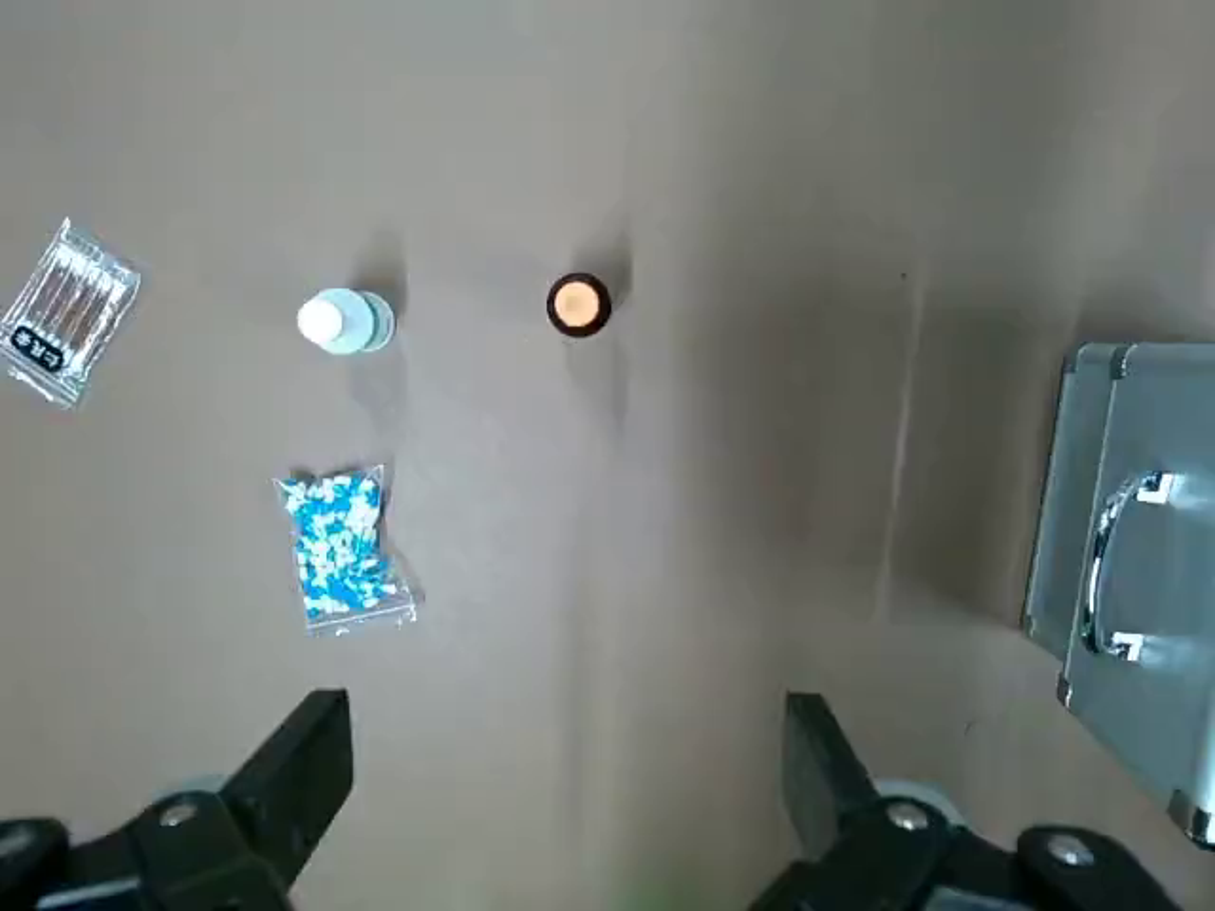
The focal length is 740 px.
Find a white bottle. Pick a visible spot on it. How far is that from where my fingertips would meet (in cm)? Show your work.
Where the fingertips would meet: pixel (571, 705), depth ≈ 15.6 cm
White bottle: pixel (344, 321), depth ≈ 48.9 cm
Forward = object depth - fingertip depth = 48.9 - 15.6 = 33.3 cm
Right of the fingertips ≈ -16.9 cm
Down from the fingertips ≈ -14.7 cm
Distance = √(forward² + right² + down²) = √(33.3² + (-16.9)² + (-14.7)²) = 40.1 cm
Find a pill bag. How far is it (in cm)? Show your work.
Location: (352, 583)
Edge pixels: (333, 474), (364, 621)
Size in the image = √((364 - 333)² + (621 - 474)²) = 150 px
Actual size ≈ 12.6 cm
Depth = focal length · actual size / size in the image = 740 · 12.6 / 150 = 62.2 cm
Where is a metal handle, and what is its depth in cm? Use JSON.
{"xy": [1153, 484], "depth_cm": 40.2}
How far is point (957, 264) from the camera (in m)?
0.571
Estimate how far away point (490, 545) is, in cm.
60.9
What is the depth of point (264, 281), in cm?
57.0
